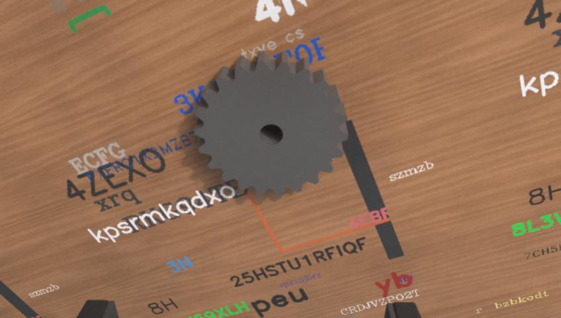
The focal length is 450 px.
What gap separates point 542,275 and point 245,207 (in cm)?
14.3

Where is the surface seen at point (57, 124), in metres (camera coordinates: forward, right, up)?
(0.168, -0.084, 0.013)

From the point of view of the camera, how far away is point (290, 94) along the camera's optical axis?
149mm

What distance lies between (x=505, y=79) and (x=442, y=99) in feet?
0.072

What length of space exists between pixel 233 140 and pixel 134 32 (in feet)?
0.161

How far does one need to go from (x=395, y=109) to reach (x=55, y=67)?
0.399ft

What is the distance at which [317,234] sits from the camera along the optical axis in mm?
196

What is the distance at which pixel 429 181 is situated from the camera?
18.0 cm

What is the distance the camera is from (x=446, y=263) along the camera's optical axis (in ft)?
0.671

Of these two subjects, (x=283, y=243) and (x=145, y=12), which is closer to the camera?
(x=145, y=12)

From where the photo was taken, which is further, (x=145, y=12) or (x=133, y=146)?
(x=133, y=146)

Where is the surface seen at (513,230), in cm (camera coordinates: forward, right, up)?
(19.3, 10.1, -3.1)

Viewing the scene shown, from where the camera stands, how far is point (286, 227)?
0.194 meters

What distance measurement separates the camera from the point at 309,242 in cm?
19.9

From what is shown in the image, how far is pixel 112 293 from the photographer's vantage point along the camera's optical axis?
0.219 meters

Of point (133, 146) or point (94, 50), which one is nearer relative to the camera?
point (94, 50)

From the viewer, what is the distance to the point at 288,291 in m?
0.216
